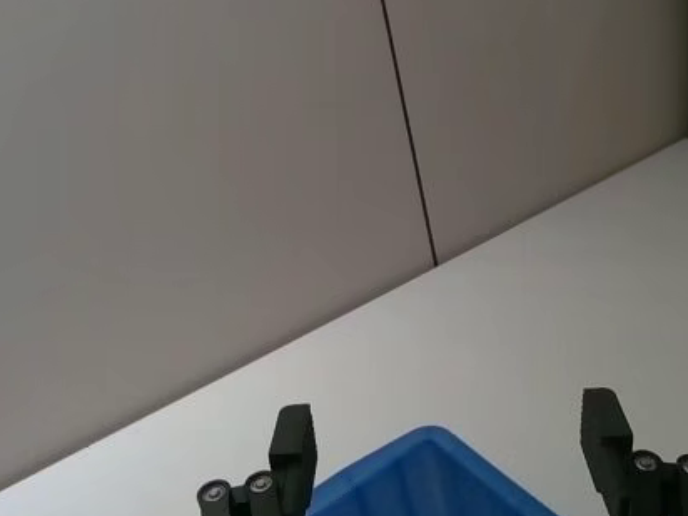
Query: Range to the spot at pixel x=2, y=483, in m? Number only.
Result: 0.508
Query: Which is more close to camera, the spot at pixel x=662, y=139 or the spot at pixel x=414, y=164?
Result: spot at pixel x=414, y=164
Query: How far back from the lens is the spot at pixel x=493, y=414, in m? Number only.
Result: 0.445
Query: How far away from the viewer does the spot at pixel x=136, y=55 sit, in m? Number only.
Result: 0.477
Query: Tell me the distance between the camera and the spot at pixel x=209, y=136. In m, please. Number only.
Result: 0.519
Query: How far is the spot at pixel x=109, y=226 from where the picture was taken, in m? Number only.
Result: 0.499
